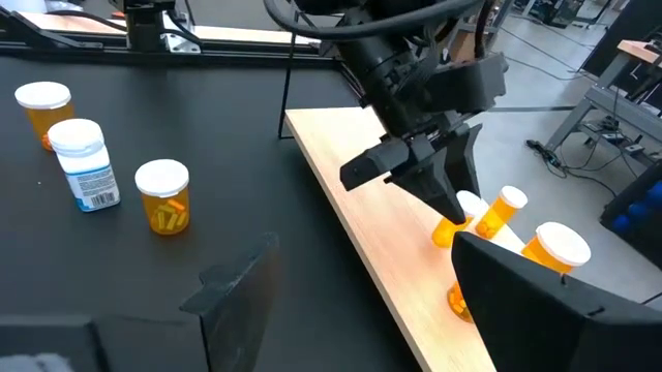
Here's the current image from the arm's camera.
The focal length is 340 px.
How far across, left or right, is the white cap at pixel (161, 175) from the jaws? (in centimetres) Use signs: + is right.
-17.0
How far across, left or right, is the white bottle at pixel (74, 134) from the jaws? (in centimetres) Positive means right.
-24.3
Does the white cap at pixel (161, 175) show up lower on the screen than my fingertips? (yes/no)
no
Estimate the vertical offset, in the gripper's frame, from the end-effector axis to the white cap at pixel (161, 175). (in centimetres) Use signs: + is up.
-4.3
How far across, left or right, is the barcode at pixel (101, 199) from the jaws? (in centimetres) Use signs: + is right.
-24.5
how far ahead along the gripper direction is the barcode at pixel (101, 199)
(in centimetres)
21.5
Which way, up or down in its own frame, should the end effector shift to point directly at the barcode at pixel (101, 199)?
down
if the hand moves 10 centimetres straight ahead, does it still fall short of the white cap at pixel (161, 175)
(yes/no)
yes
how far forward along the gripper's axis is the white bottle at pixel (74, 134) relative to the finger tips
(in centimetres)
20.0
